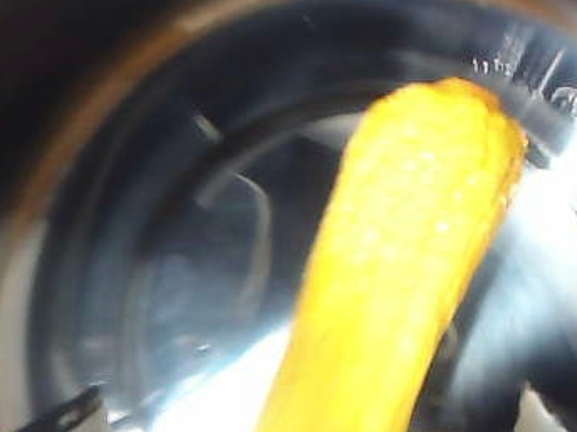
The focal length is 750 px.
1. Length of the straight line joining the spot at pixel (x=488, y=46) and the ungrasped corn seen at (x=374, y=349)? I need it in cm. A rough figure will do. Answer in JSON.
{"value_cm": 11}
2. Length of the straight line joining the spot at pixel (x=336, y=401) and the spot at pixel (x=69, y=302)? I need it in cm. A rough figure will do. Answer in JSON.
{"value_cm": 10}
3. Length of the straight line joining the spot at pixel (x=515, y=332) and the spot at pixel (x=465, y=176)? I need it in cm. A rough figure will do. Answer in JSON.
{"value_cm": 7}
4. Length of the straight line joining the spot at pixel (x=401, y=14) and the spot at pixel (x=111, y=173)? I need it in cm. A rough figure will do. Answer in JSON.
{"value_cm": 9}
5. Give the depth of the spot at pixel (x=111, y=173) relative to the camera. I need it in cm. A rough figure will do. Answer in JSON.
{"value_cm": 22}
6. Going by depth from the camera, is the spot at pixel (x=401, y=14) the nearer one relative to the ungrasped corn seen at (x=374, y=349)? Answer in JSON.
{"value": false}
